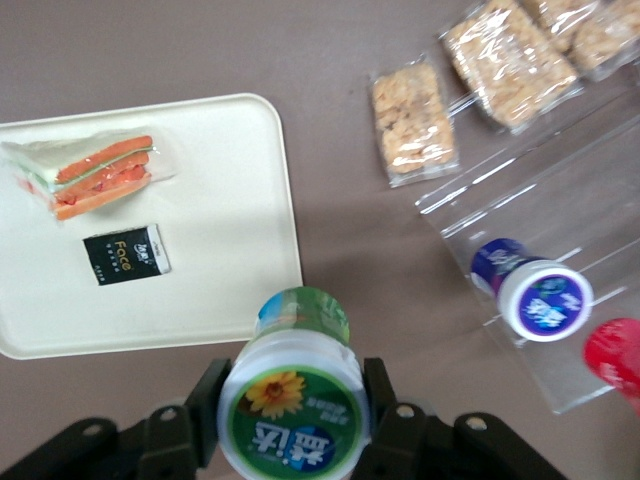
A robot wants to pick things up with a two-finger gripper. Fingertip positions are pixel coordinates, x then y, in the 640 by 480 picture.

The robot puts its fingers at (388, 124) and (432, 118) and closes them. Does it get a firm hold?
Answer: No

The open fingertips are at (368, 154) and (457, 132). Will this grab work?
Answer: Yes

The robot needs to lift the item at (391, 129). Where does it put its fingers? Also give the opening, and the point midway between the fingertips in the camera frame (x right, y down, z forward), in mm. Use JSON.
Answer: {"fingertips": [[364, 132], [457, 110]], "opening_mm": 89, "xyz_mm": [82, -113, 365]}

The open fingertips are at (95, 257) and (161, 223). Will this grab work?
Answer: Yes

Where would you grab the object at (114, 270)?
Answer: [[140, 219], [162, 276]]

